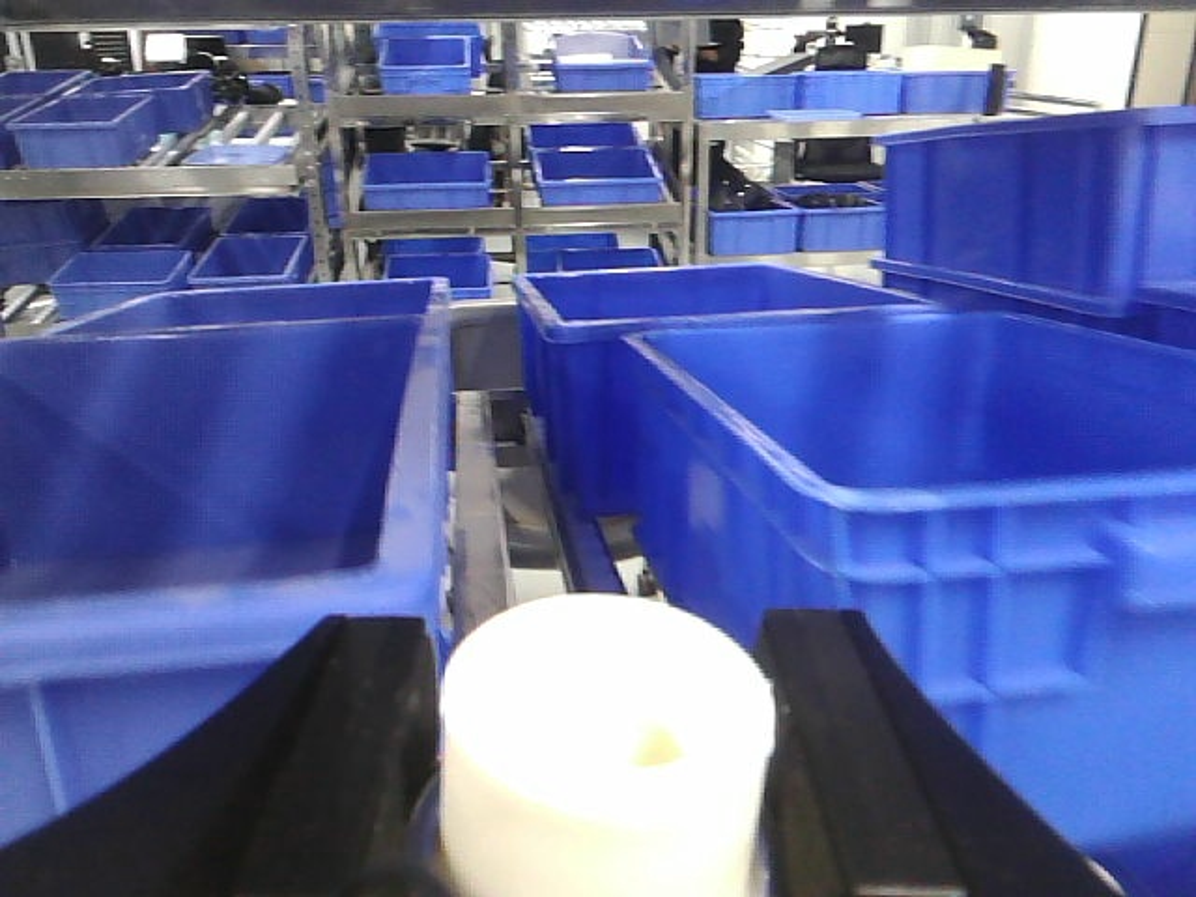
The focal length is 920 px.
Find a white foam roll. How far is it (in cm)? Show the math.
Position in the image: (608, 720)
Edges: (445, 745), (772, 745)
Size in the image = 772 - 445 = 327 px
True size ~ 3.3 cm
Depth = focal length * true size / size in the image = 920 * 3.3 / 327 = 9.3 cm
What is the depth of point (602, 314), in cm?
115.9
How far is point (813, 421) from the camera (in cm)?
75.1
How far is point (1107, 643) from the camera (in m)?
0.350
